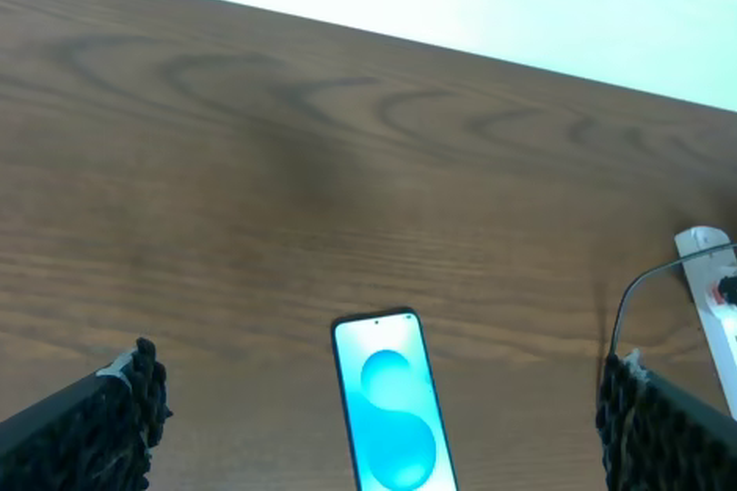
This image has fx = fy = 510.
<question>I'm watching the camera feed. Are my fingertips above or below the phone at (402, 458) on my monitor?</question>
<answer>above</answer>
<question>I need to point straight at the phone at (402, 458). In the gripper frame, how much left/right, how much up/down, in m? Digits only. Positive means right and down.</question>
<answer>(0.012, 0.262)</answer>
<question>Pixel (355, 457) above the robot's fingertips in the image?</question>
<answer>no</answer>
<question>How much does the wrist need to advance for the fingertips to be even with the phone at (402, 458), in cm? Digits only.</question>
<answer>18.8</answer>
